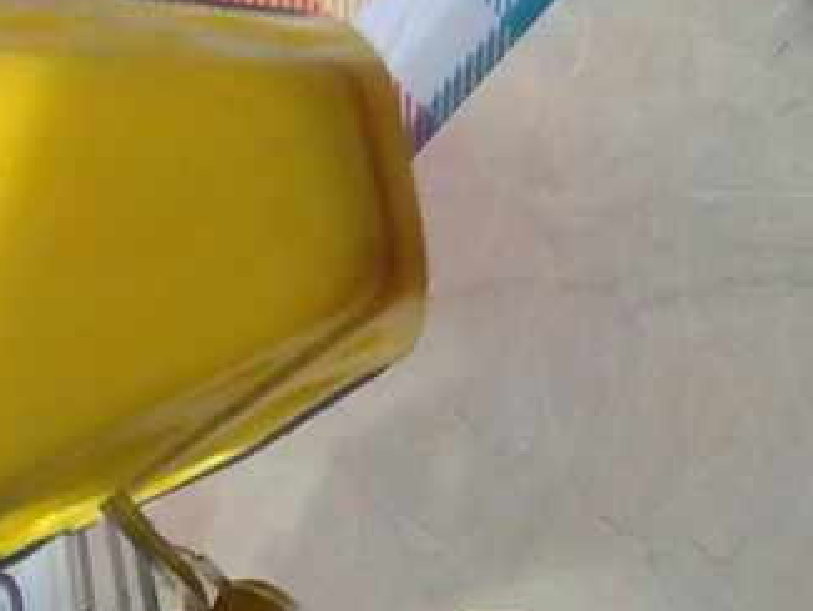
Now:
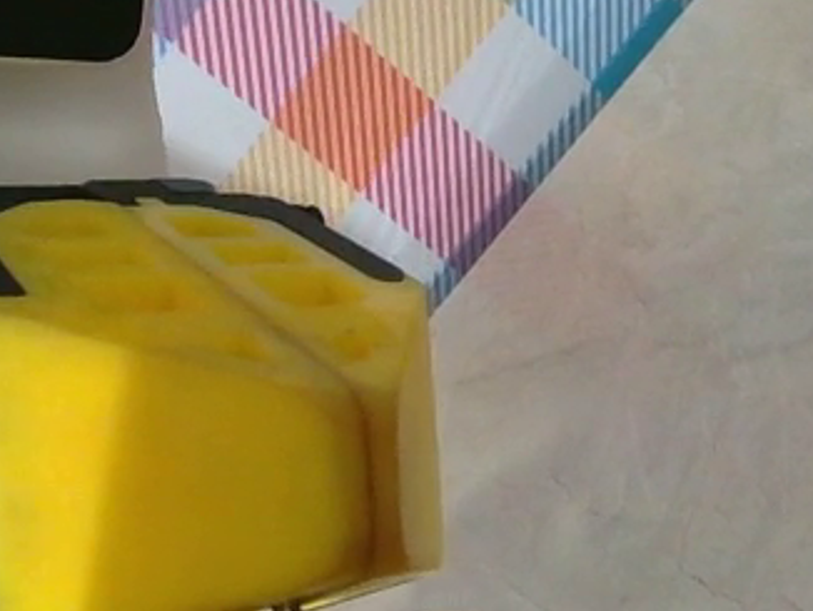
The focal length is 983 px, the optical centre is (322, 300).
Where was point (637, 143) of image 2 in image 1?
[548, 83]
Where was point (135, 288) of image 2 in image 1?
moved
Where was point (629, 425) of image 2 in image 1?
[537, 365]
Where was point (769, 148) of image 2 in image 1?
[682, 95]
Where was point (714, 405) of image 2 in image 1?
[623, 348]
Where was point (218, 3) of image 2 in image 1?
out of view
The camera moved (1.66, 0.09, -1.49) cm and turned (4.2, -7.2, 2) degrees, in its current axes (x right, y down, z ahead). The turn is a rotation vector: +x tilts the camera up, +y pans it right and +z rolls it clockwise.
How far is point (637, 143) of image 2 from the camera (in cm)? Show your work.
In image 1: (548, 83)
Lens distortion: small
Without the rotation = (548, 83) rotated by (-4.2, 7.2, -2) degrees = (672, 141)
Disparity in x = 672 - 637 = 35 px
Pixels from centre = 672 - 322 = 350 px
Depth = (focal length * move right - pixels from centre * move ahead) / disparity = (983 * 1.66 - 350 * (-1.49)) / 35 = (1631.78 - (-521.5)) / 35 = 2153.28 / 35 = 61.5 cm
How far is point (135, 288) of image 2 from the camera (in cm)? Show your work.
In image 1: it moved, so can't triangulate
Depth: about 9.5 cm
